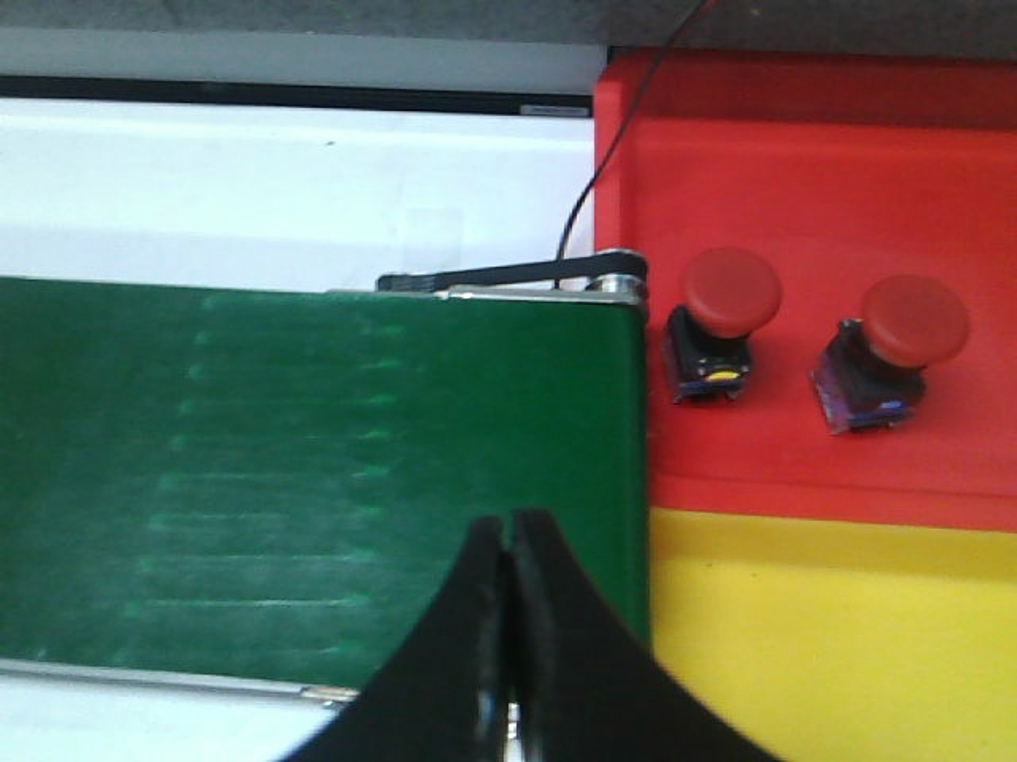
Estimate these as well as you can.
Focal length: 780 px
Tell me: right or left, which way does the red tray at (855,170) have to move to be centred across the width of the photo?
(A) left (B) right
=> (A)
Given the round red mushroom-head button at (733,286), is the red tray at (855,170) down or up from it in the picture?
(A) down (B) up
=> (B)
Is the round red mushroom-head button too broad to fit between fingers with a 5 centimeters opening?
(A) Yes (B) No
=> (B)
